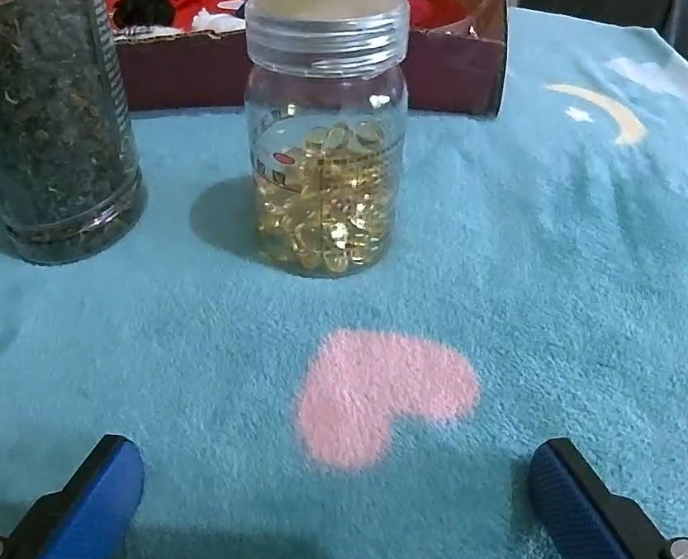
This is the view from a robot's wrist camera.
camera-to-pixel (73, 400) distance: 0.120m
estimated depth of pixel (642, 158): 0.212m
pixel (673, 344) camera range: 0.135m
